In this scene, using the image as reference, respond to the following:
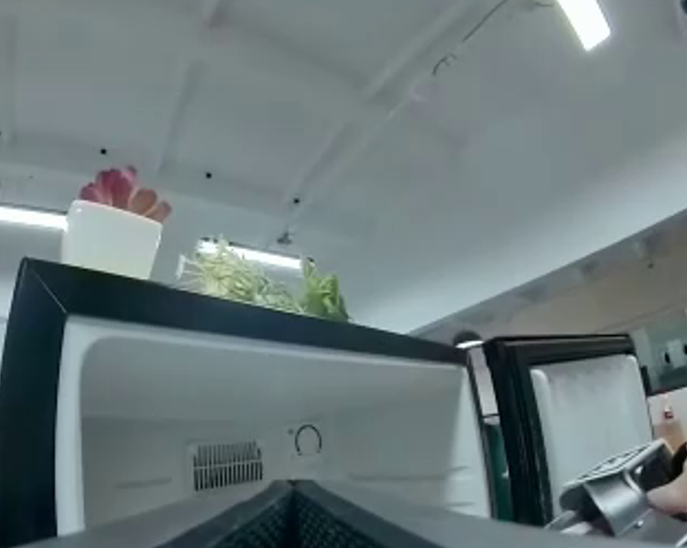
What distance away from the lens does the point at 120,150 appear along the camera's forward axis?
2919 mm

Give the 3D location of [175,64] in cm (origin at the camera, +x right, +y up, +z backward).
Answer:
(-134.1, 180.4, -240.0)

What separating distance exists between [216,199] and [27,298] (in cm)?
399.8

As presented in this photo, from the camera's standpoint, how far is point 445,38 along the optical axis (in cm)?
261.0

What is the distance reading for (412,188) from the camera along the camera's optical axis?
4.197 meters

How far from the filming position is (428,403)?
1.225 feet

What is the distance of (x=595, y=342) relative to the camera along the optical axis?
1.470 ft

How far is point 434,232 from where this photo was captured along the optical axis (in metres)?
4.236

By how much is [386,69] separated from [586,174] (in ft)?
7.136

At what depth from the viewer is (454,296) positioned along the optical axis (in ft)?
12.797

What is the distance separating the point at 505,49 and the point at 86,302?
3.549 meters

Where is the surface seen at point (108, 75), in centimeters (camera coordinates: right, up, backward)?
(-190.8, 177.0, -226.8)

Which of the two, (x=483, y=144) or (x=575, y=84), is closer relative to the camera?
(x=575, y=84)

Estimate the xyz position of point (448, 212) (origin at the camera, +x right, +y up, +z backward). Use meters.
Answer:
(1.298, 0.780, -4.129)

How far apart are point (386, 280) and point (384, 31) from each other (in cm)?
302.9

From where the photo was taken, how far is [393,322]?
448.0cm

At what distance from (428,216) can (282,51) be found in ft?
8.599

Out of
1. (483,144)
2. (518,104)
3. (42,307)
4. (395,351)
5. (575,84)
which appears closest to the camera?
(42,307)

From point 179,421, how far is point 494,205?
400.8cm

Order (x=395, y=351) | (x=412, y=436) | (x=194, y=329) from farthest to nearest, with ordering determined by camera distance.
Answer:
(x=412, y=436), (x=395, y=351), (x=194, y=329)

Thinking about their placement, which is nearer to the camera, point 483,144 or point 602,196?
point 602,196

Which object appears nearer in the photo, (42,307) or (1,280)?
(42,307)

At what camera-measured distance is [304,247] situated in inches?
191.25
